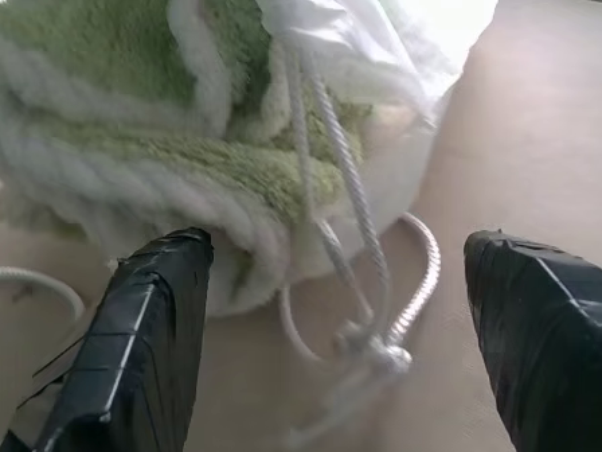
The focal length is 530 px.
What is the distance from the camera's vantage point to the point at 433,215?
0.165 m

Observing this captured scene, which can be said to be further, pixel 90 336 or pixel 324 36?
pixel 324 36

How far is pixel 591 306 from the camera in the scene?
2.69 inches

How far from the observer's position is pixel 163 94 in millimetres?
113

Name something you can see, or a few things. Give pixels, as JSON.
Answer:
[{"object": "white cord", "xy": [378, 284]}]

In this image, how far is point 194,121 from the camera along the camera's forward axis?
0.369 ft

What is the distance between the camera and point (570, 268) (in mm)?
76

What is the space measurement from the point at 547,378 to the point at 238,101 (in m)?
0.077

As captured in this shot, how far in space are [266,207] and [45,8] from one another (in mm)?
68

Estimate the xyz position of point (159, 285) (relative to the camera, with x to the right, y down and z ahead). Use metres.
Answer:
(-0.020, 0.008, 0.073)

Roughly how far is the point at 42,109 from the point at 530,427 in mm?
111

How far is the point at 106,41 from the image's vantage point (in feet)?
0.372

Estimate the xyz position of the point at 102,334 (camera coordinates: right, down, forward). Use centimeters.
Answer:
(-2.4, 1.3, 6.3)

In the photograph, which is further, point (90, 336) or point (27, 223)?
point (27, 223)

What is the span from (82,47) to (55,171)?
0.091ft

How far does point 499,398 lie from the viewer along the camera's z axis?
8.7 centimetres

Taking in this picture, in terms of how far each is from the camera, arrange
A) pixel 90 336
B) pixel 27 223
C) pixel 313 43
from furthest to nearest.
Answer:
pixel 27 223
pixel 313 43
pixel 90 336

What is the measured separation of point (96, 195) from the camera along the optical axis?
109 mm
